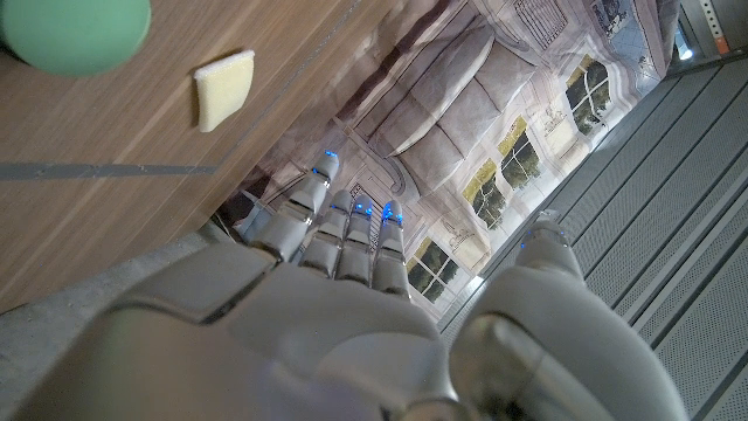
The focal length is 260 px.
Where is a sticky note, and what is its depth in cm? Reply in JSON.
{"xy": [222, 87], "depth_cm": 32.0}
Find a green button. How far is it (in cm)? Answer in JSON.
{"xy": [71, 33], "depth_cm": 13.7}
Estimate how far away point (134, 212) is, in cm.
39.7
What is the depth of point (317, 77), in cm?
66.7
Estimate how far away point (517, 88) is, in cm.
85.5
